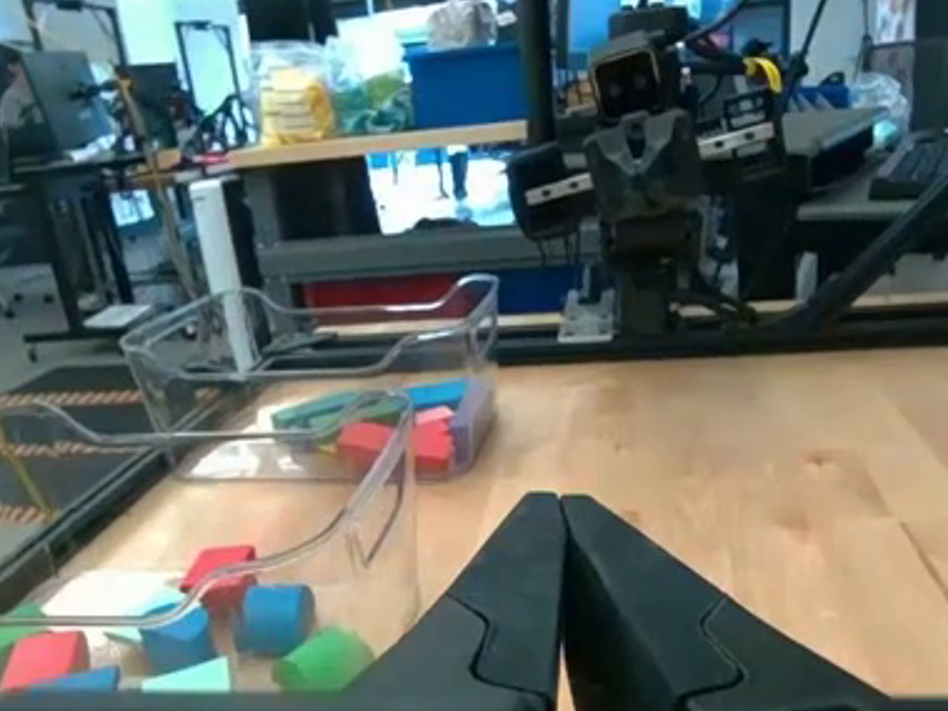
If the camera swivels sideways, in which direction, left or right, is the red block seen at (x=223, y=594) lost before it is ever centred?
A) right B) left
Answer:
A
Imagine arms parked at each side of the frame. Which arm, left or right, would need to stretch more to reach the red block seen at (x=223, y=594)?
A) right B) left
Answer:
A
